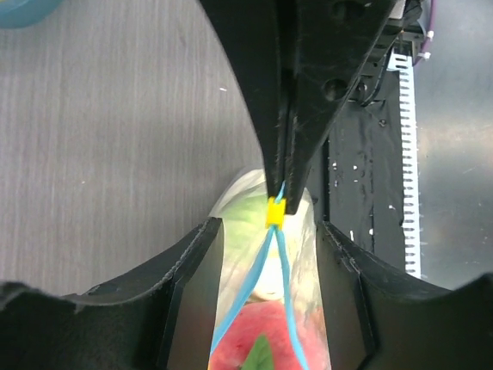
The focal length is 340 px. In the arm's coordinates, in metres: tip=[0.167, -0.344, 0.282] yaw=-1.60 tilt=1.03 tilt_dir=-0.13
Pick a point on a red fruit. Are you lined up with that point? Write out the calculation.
Red fruit: pixel (262, 317)
Spot straight below the gripper: (247, 229)
Gap right in the picture: about 0.006 m
Gap up in the picture: about -0.055 m
Picture right, in the arm's axes = (cos(yaw), sin(yaw)) = (cos(-1.60), sin(-1.60)) = (-0.029, -1.000)
Picture up, in the arm's axes = (-sin(yaw), cos(yaw)) = (1.000, -0.029)
Move = gap right * picture right + gap up * picture up = 0.006 * (-0.029, -1.000) + (-0.055) * (1.000, -0.029) = (-0.055, -0.004) m
New position = tip + move = (0.167, -0.344) + (-0.055, -0.004) = (0.112, -0.348) m
Distance to move = sqrt((-0.055)^2 + (-0.004)^2) = 0.055 m
Lined up (within 0.02 m)? 0.055 >= 0.02, so no
